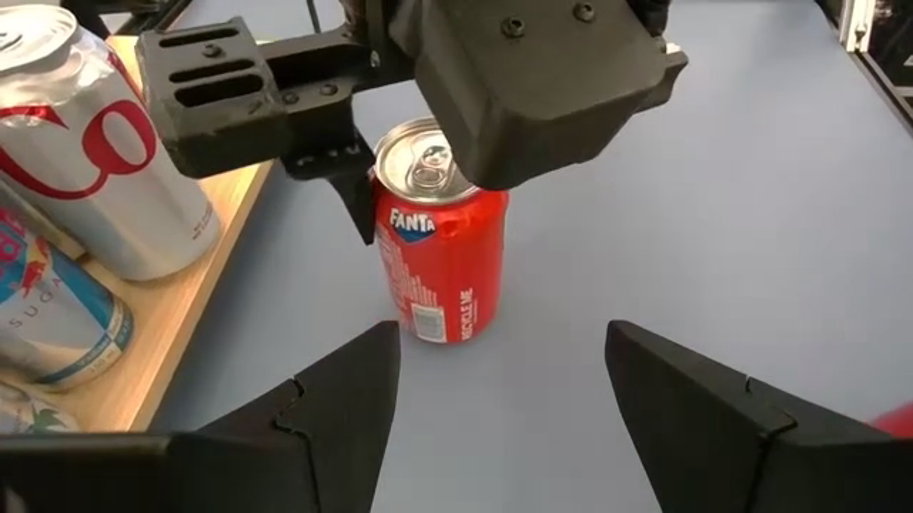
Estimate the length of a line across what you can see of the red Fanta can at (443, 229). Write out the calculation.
Actual size ≈ 5.5 cm
Opposite edges: (375, 234), (503, 225)
Size in the image = √((503 - 375)² + (234 - 225)²) = 128 px
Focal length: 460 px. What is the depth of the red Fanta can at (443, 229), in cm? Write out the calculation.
Depth = focal length · actual size / size in the image = 460 · 5.5 / 128 = 19.8 cm
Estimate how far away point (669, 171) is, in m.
0.358
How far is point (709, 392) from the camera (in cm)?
6.8
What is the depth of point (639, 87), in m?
0.100
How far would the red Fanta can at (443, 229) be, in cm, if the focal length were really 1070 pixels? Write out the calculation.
Depth = focal length · actual size / size in the image = 1070 · 5.5 / 128 = 46.0 cm
